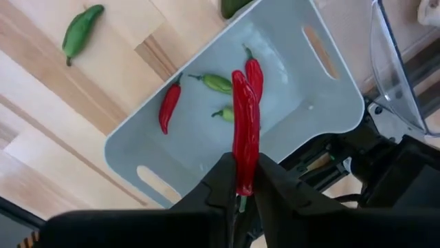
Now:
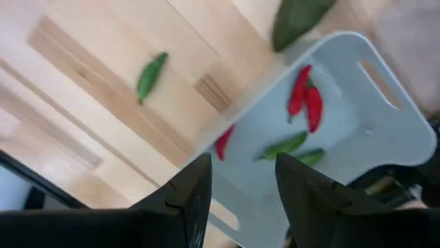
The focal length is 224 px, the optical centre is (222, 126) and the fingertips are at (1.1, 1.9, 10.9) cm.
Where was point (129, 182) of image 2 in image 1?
[48, 157]
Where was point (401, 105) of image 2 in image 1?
[338, 73]
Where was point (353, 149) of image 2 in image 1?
[295, 123]
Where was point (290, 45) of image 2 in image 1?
[237, 10]
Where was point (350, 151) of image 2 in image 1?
[292, 125]
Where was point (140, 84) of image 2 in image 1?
[67, 39]
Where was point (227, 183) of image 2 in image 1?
[162, 153]
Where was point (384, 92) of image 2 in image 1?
[324, 63]
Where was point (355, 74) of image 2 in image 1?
[299, 44]
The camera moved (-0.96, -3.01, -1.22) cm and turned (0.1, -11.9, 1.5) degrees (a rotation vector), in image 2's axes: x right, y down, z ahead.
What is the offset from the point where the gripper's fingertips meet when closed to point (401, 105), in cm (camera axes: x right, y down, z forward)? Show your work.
Same point in image 1: (338, 73)
Lens distortion: small
Without the rotation = (338, 73) rotated by (-0.1, 11.9, -1.5) degrees = (403, 62)
Disparity in y = 62 - 105 = -43 px
Pixels from centre = 62 - 126 = -64 px
Depth = (focal length × move down - pixels from centre × move ahead) / disparity = (224 × (-3.01) - (-64) × (-1.22)) / (-43) = (-674.24 - 78.08) / (-43) = -752.32 / (-43) = 17.5 cm
Right of the camera = (x - centre x) × depth / focal length = (401 - 222) × 17.5 / 224 = 14.0 cm
Down from the camera = (y - centre y) × depth / focal length = (105 - 126) × 17.5 / 224 = -1.6 cm
From the fingertips = (right, down, depth) - fingertips = (14.0, -1.6, 17.5) - (1.1, 1.9, 10.9) = (12.9, -3.5, 6.6) cm
Between the fingers? no
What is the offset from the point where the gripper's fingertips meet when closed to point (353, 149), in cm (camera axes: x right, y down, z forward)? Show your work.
Same point in image 1: (295, 123)
Lens distortion: small
Without the rotation = (295, 123) rotated by (-0.1, 11.9, -1.5) degrees = (351, 120)
Disparity in y = 120 - 149 = -29 px
Pixels from centre = 120 - 126 = -6 px
Depth = (focal length × move down - pixels from centre × move ahead) / disparity = (224 × (-3.01) - (-6) × (-1.22)) / (-29) = (-674.24 - 7.32) / (-29) = -681.56 / (-29) = 23.5 cm
Right of the camera ≈ 13.9 cm
Down from the camera ≈ 2.5 cm
From the fingertips = (right, down, depth) - fingertips = (13.9, 2.5, 23.5) - (1.1, 1.9, 10.9) = (12.8, 0.6, 12.6) cm
Between the fingers? no
